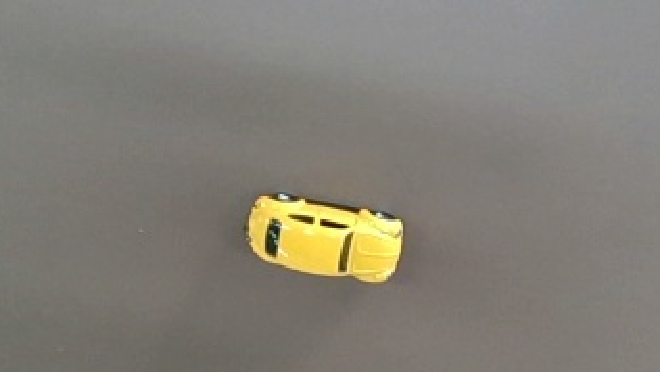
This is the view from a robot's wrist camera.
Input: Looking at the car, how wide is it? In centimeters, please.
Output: 4.8
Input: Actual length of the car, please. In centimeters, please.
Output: 10.6
